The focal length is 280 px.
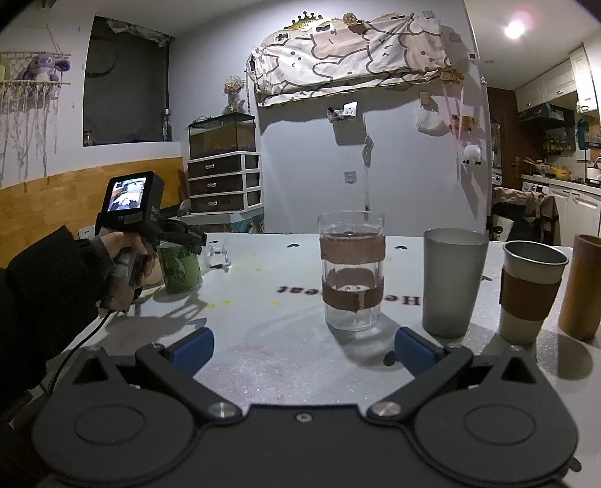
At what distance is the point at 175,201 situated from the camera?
1523 millimetres

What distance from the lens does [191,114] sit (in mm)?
1424

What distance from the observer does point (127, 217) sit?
287 mm

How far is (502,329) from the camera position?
0.852ft

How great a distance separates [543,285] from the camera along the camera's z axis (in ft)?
0.670

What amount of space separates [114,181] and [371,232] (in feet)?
1.114

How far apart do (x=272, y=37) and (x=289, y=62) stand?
218mm

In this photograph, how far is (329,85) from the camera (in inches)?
43.47

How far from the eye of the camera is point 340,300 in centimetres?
31.0

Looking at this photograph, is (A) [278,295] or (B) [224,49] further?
(B) [224,49]

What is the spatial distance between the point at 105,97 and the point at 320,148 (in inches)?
47.37

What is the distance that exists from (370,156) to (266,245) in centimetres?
77.9

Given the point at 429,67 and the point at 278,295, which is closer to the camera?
the point at 278,295

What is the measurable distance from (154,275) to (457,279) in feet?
1.654

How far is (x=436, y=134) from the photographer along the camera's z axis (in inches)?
41.45

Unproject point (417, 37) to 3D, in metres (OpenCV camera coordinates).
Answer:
(0.496, -1.003, 0.880)

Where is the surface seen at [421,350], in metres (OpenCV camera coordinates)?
(0.045, 0.036, 0.100)

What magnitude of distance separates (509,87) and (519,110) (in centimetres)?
30.7

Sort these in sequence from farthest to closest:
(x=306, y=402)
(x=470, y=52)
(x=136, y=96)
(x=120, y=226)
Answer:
(x=136, y=96) > (x=470, y=52) > (x=120, y=226) > (x=306, y=402)

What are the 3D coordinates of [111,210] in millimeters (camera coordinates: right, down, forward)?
(-252, -64, 292)

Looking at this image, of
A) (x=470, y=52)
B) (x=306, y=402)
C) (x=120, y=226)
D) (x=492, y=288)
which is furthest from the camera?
(x=470, y=52)

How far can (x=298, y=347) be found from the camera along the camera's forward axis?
294 millimetres

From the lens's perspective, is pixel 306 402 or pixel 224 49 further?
pixel 224 49
